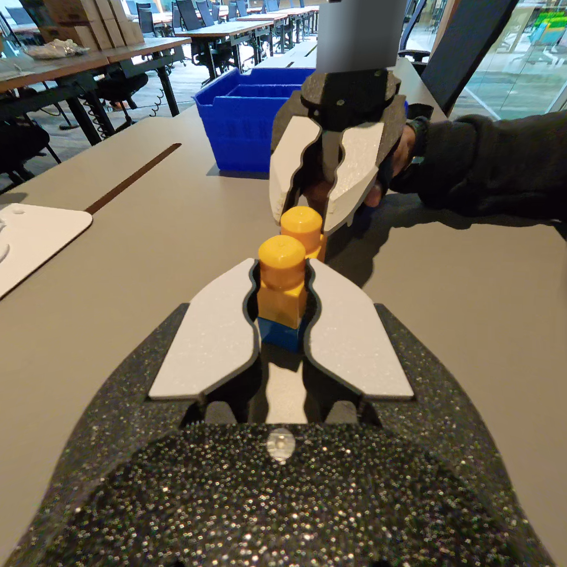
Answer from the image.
Point column 421, row 165 vs point column 324, row 301, which is nearer the lens?
point column 324, row 301

Point column 345, row 242 vs point column 99, row 77, which is nearer the lens?
point column 345, row 242

Point column 176, row 408 vs point column 467, row 252, which is nearer the lens?
point column 176, row 408

What's the depth of point column 84, row 143 in this frame? (Unit: centimeters)
267.1 cm

How much is the distance from point column 345, row 242 to point column 467, row 252? (Unit: centimeters)
13.3 cm

Straight-line distance, point column 84, row 143 to point column 421, row 165? (Unit: centimeters)
367.7 cm

What is the direct line distance between point column 99, row 77 and point column 176, row 408? (Unit: centimeters)
340.4 cm

